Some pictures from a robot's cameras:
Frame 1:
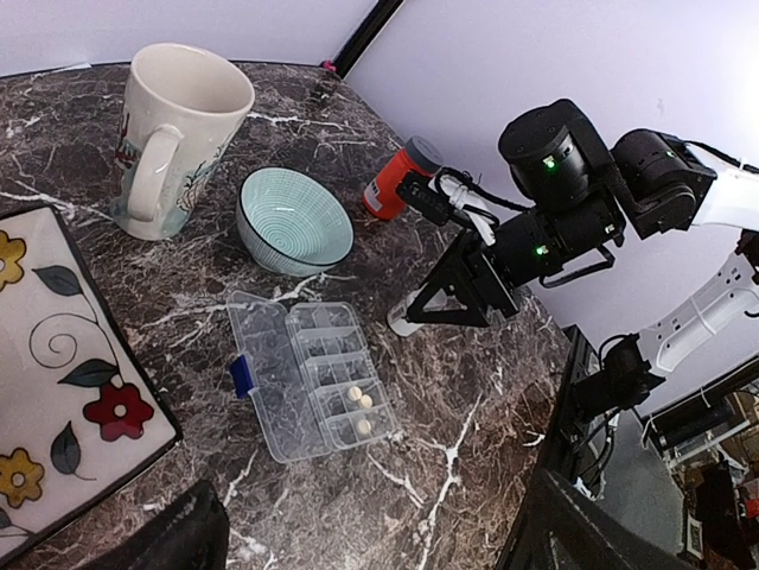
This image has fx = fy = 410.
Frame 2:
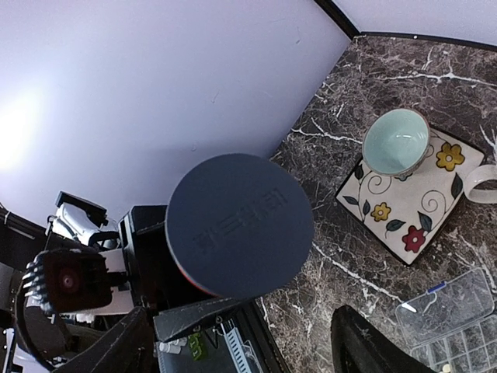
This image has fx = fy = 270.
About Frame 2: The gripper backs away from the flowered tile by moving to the left.
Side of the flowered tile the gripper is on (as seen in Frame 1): right
